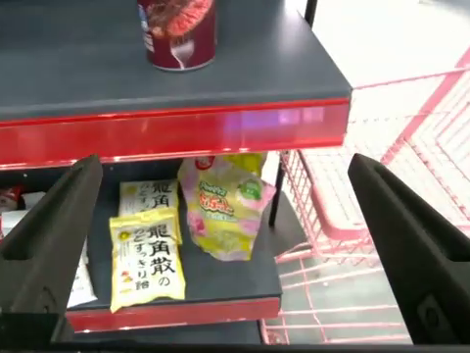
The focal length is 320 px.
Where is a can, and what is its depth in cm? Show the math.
Position in the image: (178, 21)
Edge pixels: (144, 35), (215, 35)
Size in pixels = 215 - 144 = 71 px
Physical size ~ 6.5 cm
Distance = focal length * physical size / size in pixels = 320 * 6.5 / 71 = 29.3 cm
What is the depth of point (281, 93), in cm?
27.5
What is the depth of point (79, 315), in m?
0.590
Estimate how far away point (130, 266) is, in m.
0.640
